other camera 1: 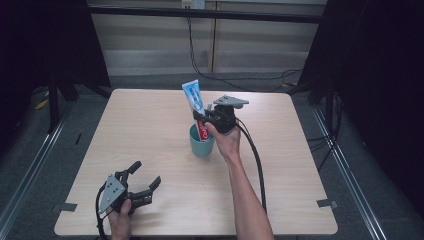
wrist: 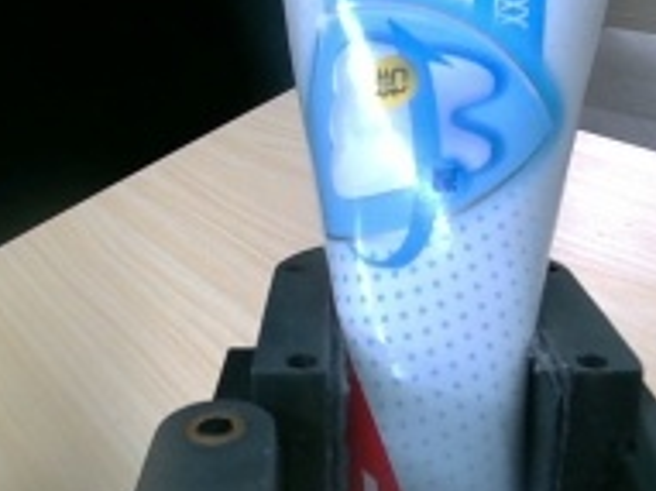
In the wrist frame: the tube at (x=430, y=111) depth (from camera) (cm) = 7.8
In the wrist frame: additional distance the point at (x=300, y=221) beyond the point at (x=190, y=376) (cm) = 8.0
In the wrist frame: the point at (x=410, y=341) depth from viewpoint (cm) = 8.3
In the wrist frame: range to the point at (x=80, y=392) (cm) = 33.6
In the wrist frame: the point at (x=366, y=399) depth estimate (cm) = 8.5
